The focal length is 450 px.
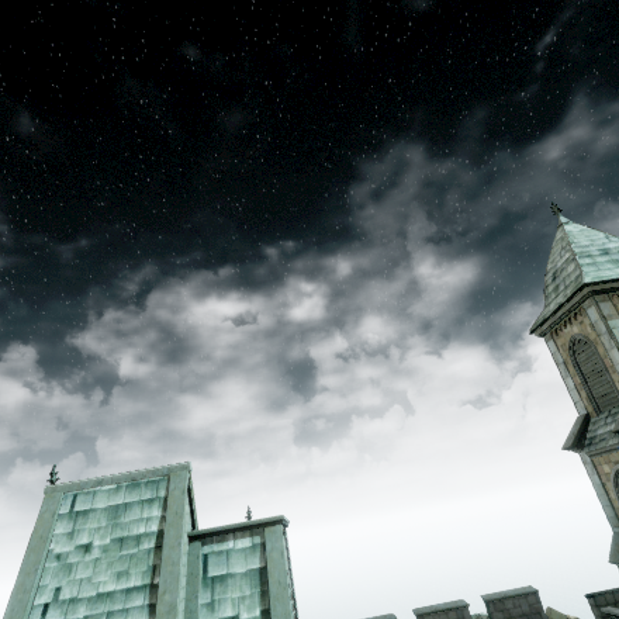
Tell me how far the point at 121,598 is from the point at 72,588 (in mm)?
1799

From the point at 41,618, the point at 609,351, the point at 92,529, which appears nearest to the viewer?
the point at 41,618

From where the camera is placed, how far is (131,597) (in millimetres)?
15033

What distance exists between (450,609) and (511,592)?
9.55ft

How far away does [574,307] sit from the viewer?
2215 centimetres

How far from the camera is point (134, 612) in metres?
14.7

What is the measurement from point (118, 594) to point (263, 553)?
4931 mm

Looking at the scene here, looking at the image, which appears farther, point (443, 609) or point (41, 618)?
point (443, 609)

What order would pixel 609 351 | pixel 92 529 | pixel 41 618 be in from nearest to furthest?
1. pixel 41 618
2. pixel 92 529
3. pixel 609 351

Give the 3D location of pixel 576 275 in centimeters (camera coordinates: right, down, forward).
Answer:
(1321, -182, 2258)

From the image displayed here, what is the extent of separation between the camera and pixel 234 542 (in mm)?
17437

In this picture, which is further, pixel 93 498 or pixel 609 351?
pixel 609 351

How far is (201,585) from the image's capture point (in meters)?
16.5

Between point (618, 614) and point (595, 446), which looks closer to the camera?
point (618, 614)

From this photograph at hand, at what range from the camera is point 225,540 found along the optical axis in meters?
17.5

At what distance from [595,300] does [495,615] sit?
14565 mm

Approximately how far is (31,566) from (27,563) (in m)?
0.22

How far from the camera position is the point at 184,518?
16.8 m

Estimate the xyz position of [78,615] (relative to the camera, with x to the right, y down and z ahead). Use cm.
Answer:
(-732, 955, 1470)

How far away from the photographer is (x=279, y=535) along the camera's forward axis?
17438 mm

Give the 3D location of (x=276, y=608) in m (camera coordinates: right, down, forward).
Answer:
(-1.14, 9.88, 15.68)

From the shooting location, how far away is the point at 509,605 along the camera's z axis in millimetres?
20743

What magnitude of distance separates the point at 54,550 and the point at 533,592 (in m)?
19.8
